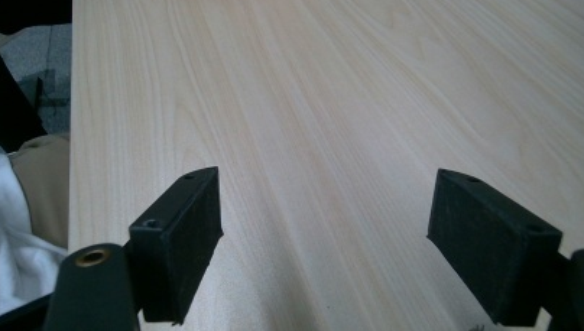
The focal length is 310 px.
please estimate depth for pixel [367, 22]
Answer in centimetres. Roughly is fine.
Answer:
approx. 24 cm
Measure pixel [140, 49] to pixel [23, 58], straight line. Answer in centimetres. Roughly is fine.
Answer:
approx. 153 cm
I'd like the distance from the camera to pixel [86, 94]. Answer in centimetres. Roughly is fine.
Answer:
approx. 21 cm
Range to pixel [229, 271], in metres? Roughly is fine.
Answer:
approx. 0.15 m
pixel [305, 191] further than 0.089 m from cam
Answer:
yep
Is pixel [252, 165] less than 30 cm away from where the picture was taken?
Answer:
yep
